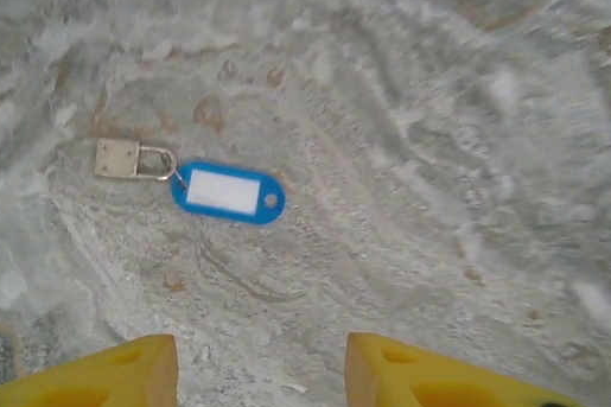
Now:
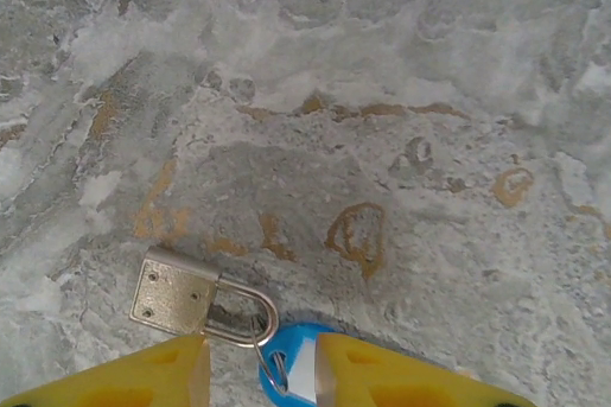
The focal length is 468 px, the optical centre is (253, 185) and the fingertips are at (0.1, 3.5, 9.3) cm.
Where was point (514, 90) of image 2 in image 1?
[265, 33]
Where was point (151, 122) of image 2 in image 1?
[90, 75]
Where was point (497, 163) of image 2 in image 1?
[266, 66]
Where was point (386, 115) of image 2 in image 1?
[210, 53]
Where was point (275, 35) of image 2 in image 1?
[148, 23]
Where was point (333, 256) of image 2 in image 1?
[199, 126]
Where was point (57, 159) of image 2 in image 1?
[37, 103]
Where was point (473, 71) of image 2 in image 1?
[245, 28]
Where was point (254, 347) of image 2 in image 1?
[166, 180]
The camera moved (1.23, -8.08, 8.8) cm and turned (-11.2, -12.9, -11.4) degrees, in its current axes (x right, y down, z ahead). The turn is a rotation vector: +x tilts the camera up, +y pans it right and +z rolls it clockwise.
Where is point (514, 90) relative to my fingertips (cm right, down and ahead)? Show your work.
In image 1: (265, 33)
Lens distortion: small
Corrected for the turn = (265, 33) rotated by (11.2, 12.9, 11.4) degrees = (423, -68)
Disparity in y = -68 - 90 = -158 px
Pixels from centre = -68 - 185 = -253 px
Depth = (focal length * move down - pixels from centre * move ahead) / disparity = (468 * (-8.08) - (-253) * 8.8) / (-158) = (-3781.44 - (-2226.4)) / (-158) = -1555.04 / (-158) = 9.8 cm
Right of the camera = (x - centre x) * depth / focal length = (514 - 253) * 9.8 / 468 = 5.5 cm
Down from the camera = (y - centre y) * depth / focal length = (90 - 185) * 9.8 / 468 = -2.0 cm
From the fingertips = (right, down, depth) - fingertips = (5.5, -2.0, 9.8) - (0.1, 3.5, 9.3) = (5.4, -5.5, 0.5) cm
Between the fingers? no
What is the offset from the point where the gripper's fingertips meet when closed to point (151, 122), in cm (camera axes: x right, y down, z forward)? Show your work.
In image 1: (90, 75)
Lens distortion: small
Corrected for the turn = (90, 75) rotated by (11.2, 12.9, 11.4) degrees = (228, -41)
Disparity in y = -41 - 122 = -163 px
Pixels from centre = -41 - 185 = -226 px
Depth = (focal length * move down - pixels from centre * move ahead) / disparity = (468 * (-8.08) - (-226) * 8.8) / (-163) = (-3781.44 - (-1988.8)) / (-163) = -1792.64 / (-163) = 11.0 cm
Right of the camera = (x - centre x) * depth / focal length = (151 - 253) * 11.0 / 468 = -2.4 cm
Down from the camera = (y - centre y) * depth / focal length = (122 - 185) * 11.0 / 468 = -1.5 cm
From the fingertips = (right, down, depth) - fingertips = (-2.4, -1.5, 11.0) - (0.1, 3.5, 9.3) = (-2.5, -5.0, 1.7) cm
Between the fingers? no
